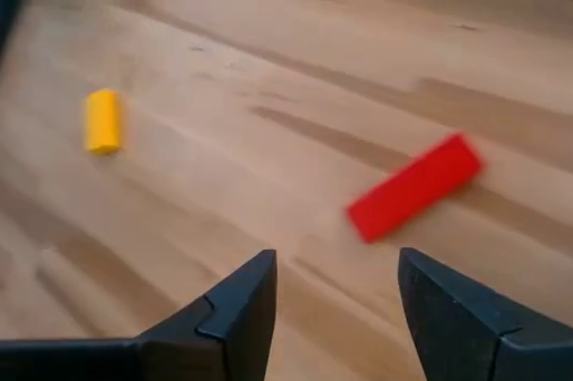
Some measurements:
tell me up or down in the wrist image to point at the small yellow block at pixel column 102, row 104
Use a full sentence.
To be aimed dead at the small yellow block at pixel column 102, row 104, I should move in my camera view up.
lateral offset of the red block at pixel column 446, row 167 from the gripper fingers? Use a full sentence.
The lateral offset of the red block at pixel column 446, row 167 from the gripper fingertips is 7.6 cm to the right.
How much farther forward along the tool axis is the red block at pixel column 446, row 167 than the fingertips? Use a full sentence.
The remaining forward travel before the fingers are even with the red block at pixel column 446, row 167 is 12.4 cm.
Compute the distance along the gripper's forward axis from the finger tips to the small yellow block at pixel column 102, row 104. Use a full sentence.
Depth-wise, along the approach, the small yellow block at pixel column 102, row 104 lies in front of the fingers by 27.3 cm.
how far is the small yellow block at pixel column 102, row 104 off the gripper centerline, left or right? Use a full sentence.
Taken left-right from the claw, the small yellow block at pixel column 102, row 104 is located 21.6 cm to the left.
